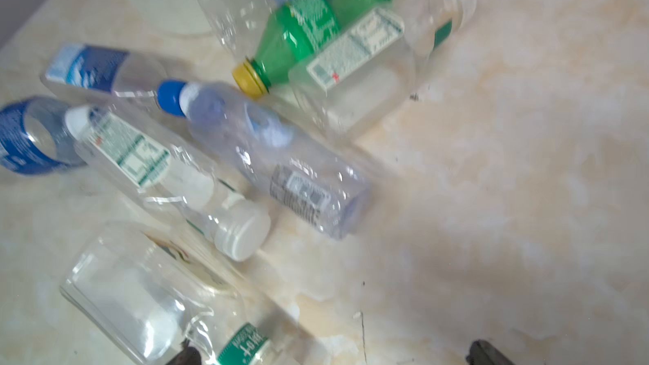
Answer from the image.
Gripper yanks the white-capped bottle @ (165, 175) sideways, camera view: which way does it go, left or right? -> Right
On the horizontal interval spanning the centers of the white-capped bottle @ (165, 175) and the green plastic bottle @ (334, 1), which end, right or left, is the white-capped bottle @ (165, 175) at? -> Left
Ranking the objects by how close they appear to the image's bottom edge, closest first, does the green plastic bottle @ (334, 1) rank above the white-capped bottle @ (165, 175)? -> No
